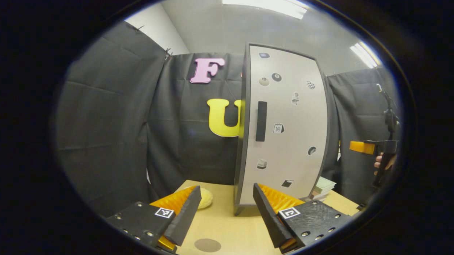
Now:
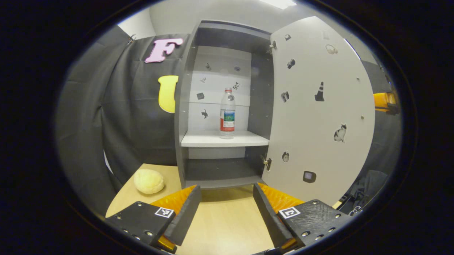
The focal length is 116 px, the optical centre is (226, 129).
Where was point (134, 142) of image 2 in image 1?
[180, 160]
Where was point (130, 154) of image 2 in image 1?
[174, 170]
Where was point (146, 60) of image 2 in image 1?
[191, 80]
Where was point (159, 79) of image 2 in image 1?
[208, 102]
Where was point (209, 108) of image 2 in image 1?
hidden
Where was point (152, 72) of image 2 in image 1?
[200, 94]
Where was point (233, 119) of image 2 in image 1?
hidden
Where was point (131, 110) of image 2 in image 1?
[179, 129]
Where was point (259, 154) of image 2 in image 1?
hidden
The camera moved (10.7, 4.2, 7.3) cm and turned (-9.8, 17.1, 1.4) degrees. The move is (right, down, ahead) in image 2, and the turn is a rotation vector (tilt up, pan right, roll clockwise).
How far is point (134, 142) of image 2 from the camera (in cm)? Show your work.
In image 1: (180, 160)
Lens distortion: too large to triangulate
Depth by eye: about 71.5 cm
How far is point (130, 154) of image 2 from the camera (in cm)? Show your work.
In image 1: (174, 170)
Lens distortion: too large to triangulate
Depth by eye: about 70.8 cm
